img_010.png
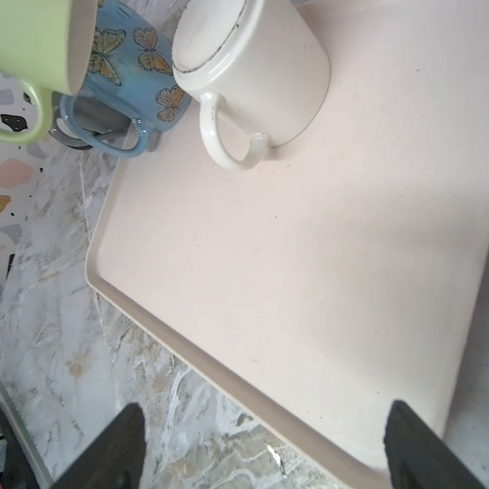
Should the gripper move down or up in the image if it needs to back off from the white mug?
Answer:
down
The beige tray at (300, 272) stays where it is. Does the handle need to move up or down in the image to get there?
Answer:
down
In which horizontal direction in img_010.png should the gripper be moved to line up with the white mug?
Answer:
left
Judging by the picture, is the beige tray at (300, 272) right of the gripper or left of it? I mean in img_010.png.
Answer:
right
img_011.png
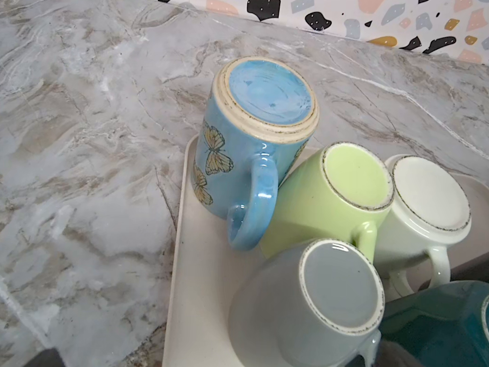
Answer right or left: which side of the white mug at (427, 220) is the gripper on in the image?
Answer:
left
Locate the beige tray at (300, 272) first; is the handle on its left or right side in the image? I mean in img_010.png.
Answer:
left
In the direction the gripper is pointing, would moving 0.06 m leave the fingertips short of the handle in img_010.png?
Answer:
yes
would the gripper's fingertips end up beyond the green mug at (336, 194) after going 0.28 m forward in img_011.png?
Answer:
yes
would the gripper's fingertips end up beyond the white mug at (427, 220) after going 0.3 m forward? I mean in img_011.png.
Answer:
yes
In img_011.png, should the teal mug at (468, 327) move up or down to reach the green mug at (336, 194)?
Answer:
up
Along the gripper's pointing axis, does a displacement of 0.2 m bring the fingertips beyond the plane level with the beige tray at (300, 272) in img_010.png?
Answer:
yes
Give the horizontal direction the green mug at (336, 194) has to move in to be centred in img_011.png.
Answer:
left
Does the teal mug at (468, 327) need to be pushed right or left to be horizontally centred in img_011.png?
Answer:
left
